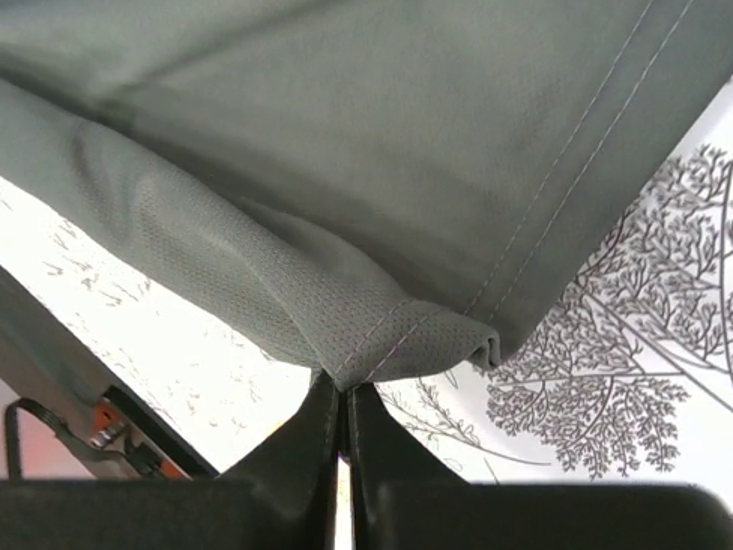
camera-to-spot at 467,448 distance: 20.0 cm.
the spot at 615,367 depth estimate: 15.9 cm.
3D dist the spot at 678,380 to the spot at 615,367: 1.5 cm.
